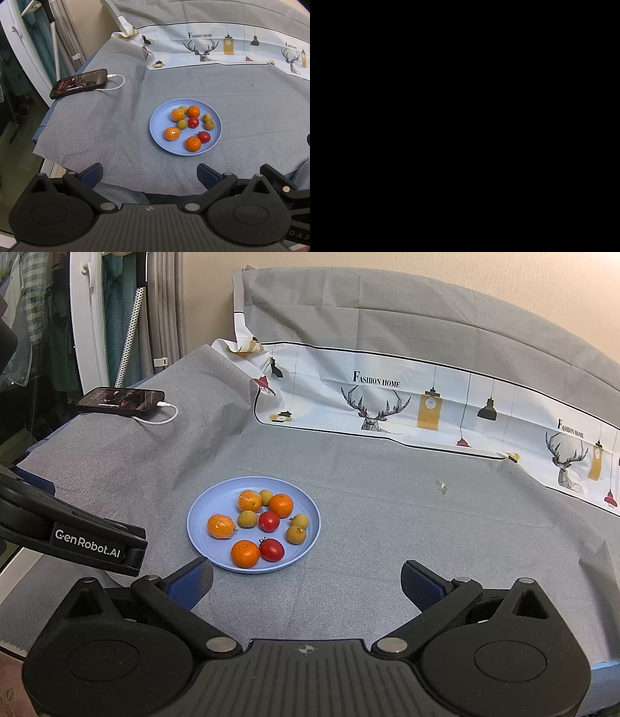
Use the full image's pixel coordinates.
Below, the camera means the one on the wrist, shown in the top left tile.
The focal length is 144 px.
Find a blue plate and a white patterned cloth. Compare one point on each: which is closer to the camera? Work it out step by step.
Blue plate: pixel (161, 120), depth ≈ 41.6 cm
White patterned cloth: pixel (222, 49), depth ≈ 60.6 cm
Depths: 41.6 < 60.6
Closer to the camera: blue plate
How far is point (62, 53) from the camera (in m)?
0.672
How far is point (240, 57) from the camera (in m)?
0.581
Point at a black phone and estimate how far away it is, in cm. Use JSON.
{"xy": [79, 84], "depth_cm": 31.9}
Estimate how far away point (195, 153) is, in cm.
34.1
